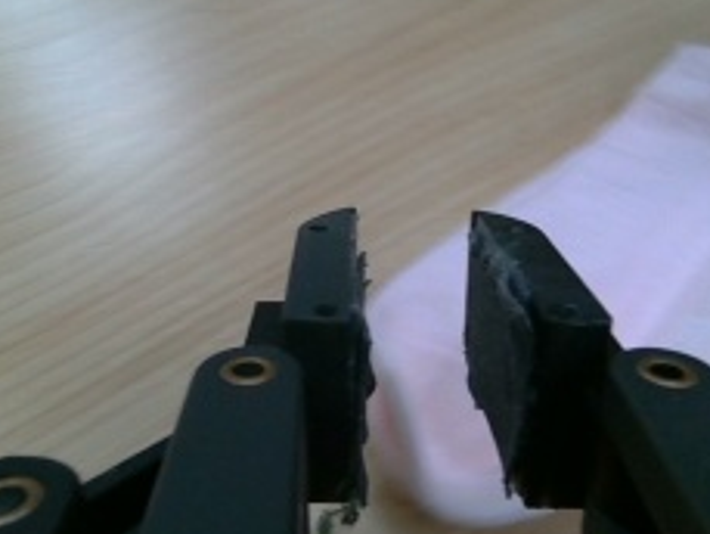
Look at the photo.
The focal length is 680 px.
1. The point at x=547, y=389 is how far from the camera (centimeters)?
7.8 centimetres
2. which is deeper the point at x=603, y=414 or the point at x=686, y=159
the point at x=686, y=159
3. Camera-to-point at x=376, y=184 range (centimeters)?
19.0 centimetres
